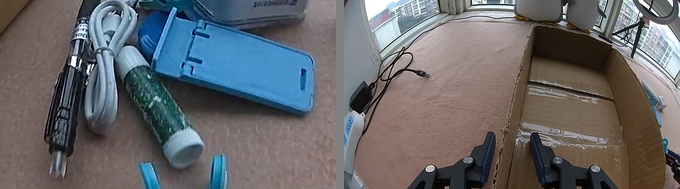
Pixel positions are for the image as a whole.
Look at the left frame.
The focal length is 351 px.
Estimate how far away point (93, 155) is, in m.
0.152
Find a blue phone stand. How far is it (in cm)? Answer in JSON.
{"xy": [238, 62], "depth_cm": 16.2}
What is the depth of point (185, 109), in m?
0.164
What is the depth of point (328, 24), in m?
0.196
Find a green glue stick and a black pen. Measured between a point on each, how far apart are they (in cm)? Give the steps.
Green glue stick: at (159, 111), depth ≈ 14.5 cm
Black pen: at (74, 76), depth ≈ 15.3 cm
Difference across the image ≈ 4.4 cm
Depth difference = 15.3 - 14.5 = 0.8 cm
Straight-line distance = √(difference across the image² + depth difference²) = √(4.4² + 0.8²) = 4.5 cm
